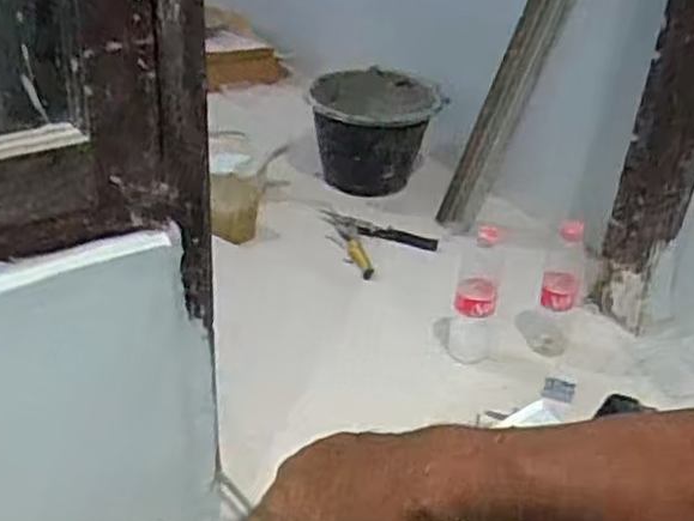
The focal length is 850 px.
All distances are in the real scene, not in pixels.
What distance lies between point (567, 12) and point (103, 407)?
95.1cm

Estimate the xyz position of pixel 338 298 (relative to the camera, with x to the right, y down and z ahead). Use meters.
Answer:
(-0.014, 0.066, 1.451)

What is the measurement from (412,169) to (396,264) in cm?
27.0

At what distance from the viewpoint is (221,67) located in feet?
6.910

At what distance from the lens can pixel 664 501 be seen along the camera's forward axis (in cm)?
41.3

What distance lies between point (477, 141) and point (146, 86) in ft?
3.193

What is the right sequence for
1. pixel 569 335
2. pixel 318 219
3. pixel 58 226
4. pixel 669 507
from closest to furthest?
pixel 669 507 → pixel 58 226 → pixel 569 335 → pixel 318 219

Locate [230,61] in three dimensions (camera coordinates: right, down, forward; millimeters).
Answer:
(-291, -499, 2114)

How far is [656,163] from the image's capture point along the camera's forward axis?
1.285m

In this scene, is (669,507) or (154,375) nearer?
(669,507)

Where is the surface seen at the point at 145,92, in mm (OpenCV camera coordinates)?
(-160, -134, 672)

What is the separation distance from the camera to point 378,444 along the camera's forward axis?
19.60 inches

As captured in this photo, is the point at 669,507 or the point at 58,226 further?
the point at 58,226

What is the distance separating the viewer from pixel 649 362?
1.335 meters

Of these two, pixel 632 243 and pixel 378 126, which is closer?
pixel 632 243

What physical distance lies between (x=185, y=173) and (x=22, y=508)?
0.371 m

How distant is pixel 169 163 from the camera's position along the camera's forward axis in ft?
2.365

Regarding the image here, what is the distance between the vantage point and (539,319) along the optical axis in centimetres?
138.3

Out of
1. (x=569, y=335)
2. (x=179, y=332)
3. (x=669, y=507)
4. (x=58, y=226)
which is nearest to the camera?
(x=669, y=507)

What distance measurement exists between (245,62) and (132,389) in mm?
1447

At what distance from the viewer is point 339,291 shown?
1467 millimetres

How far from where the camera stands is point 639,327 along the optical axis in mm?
1374

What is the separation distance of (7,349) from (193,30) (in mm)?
317
